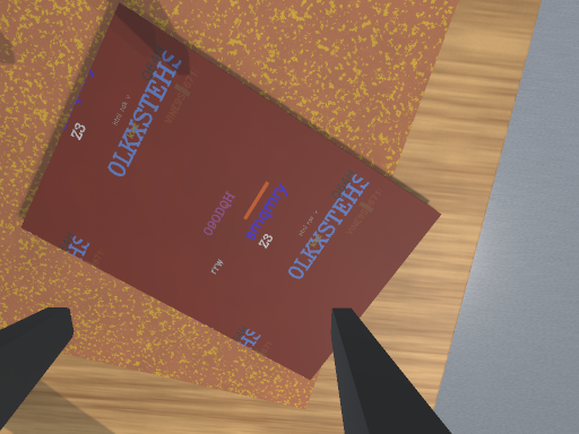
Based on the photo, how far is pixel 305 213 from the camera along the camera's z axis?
0.24m

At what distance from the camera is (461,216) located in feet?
0.81

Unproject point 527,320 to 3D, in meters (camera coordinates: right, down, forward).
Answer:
(0.718, 0.312, 1.098)

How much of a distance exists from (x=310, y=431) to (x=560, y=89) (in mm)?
1018

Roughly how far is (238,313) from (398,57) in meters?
0.20

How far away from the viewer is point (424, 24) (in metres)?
0.21

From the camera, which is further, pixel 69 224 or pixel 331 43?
pixel 69 224

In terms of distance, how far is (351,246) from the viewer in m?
0.24

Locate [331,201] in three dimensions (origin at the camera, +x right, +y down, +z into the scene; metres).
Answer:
(0.027, -0.010, 0.234)

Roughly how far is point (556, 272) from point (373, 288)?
107.8 cm

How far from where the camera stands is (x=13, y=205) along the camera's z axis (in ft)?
0.80

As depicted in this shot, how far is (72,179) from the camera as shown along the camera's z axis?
229 millimetres

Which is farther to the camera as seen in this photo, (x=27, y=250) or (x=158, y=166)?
(x=27, y=250)

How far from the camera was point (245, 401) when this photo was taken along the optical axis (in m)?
0.29

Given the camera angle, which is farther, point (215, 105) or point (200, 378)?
point (200, 378)

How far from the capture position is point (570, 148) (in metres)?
0.95

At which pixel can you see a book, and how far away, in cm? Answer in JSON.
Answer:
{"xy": [219, 199], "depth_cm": 23.3}

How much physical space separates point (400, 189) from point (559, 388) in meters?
1.36
